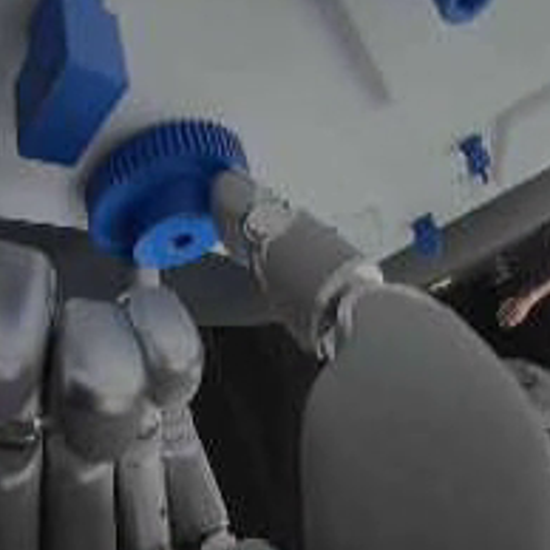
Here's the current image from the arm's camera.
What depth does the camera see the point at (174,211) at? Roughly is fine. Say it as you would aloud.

twelve centimetres

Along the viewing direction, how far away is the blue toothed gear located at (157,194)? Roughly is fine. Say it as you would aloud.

twelve centimetres

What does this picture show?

A grey robotic hand is at the edge of a pale surface with several blue parts on it, and its fingers are touching one of those parts.

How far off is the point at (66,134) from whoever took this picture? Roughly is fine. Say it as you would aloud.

six centimetres

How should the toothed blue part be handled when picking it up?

Pinch it gently by its narrower hub and keep a steady grip so that it doesn't slip or tilt.

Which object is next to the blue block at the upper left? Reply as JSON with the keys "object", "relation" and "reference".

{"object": "blue gear", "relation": "next to", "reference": "blue block"}

